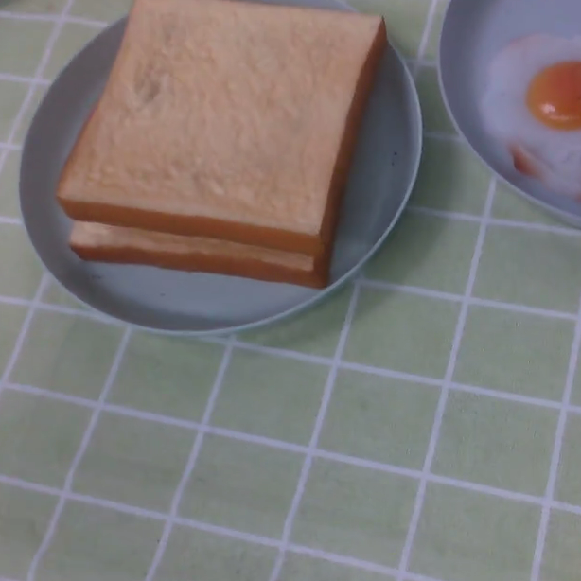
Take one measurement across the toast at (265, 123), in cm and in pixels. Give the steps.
Actual size ≈ 11.3 cm
Endpoints: (100, 99), (355, 137)
Apparent size = √((355 - 100)² + (137 - 99)²) = 258 px
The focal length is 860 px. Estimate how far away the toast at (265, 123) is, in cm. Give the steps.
Distance = focal length · actual size / apparent size = 860 · 11.3 / 258 = 37.7 cm
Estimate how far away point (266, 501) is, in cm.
34.3
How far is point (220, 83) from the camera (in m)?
0.370
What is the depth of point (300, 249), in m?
0.343
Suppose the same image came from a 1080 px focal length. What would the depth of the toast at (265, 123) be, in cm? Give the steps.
Distance = focal length · actual size / apparent size = 1080 · 11.3 / 258 = 47.3 cm
